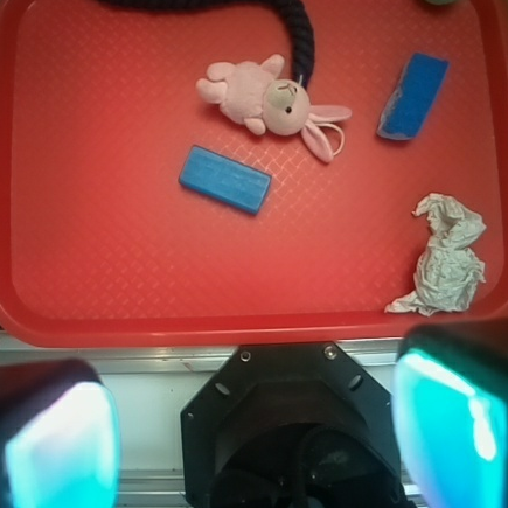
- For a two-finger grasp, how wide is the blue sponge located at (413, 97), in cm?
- 3.1 cm
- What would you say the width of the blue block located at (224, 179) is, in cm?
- 3.1 cm
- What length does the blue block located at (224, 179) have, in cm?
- 6.5 cm
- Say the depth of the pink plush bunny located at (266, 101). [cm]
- 27.2 cm
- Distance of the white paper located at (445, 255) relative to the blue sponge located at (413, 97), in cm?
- 12.1 cm
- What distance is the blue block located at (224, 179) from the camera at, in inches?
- 11.2 in
